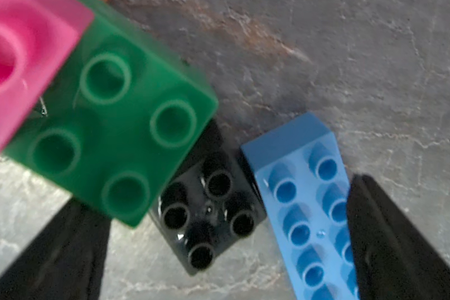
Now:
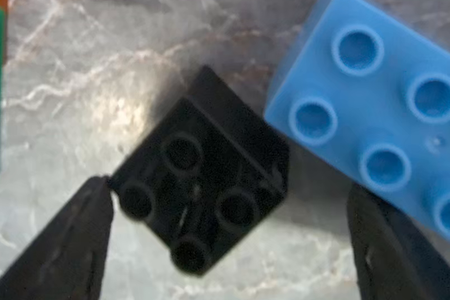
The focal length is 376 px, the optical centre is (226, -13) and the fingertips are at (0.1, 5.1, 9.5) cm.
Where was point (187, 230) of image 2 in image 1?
[206, 234]
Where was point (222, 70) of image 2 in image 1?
[236, 126]
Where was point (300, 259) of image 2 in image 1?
[231, 269]
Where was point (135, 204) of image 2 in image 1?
[176, 218]
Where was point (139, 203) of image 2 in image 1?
[179, 217]
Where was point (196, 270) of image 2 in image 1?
[200, 267]
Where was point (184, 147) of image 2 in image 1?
[223, 179]
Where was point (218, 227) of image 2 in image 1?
[223, 237]
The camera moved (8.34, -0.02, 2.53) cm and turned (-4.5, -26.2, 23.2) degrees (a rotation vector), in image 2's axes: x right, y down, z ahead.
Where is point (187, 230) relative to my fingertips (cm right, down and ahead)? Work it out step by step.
Match in image 1: (206, 234)
Lens distortion: small
Without the rotation = (206, 234) rotated by (4.5, 26.2, -23.2) degrees = (487, 177)
Disparity in x = 487 − 187 = 300 px
Pixels from centre = 487 − 226 = 261 px
Depth = (focal length × move right − pixels from centre × move ahead) ÷ disparity = (376 × 8.34 − 261 × 2.53) ÷ 300 = (3135.84 − 660.33) ÷ 300 = 2475.51 ÷ 300 = 8.3 cm
Right of the camera ≈ -0.9 cm
Down from the camera ≈ 5.0 cm
From the fingertips = (right, down, depth) − fingertips = (-0.9, 5.0, 8.3) − (0.1, 5.1, 9.5) = (-1.0, -0.1, -1.2) cm
Is that point where the fingertips would close? yes
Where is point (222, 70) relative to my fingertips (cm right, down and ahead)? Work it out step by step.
Match in image 1: (236, 126)
Lens distortion: small
Without the rotation = (236, 126) rotated by (4.5, 26.2, -23.2) degrees = (475, 58)
Disparity in x = 475 − 222 = 253 px
Pixels from centre = 475 − 226 = 249 px
Depth = (focal length × move right − pixels from centre × move ahead) ÷ disparity = (376 × 8.34 − 249 × 2.53) ÷ 253 = (3135.84 − 629.97) ÷ 253 = 2505.87 ÷ 253 = 9.9 cm
Right of the camera = (x − centre x) × depth ÷ focal length = (222 − 226) × 9.9 ÷ 376 = -0.1 cm
Down from the camera = (y − centre y) × depth ÷ focal length = (70 − (-13)) × 9.9 ÷ 376 = 2.2 cm
From the fingertips = (right, down, depth) − fingertips = (-0.1, 2.2, 9.9) − (0.1, 5.1, 9.5) = (-0.2, -2.9, 0.4) cm
Is that point where the fingertips would close? no
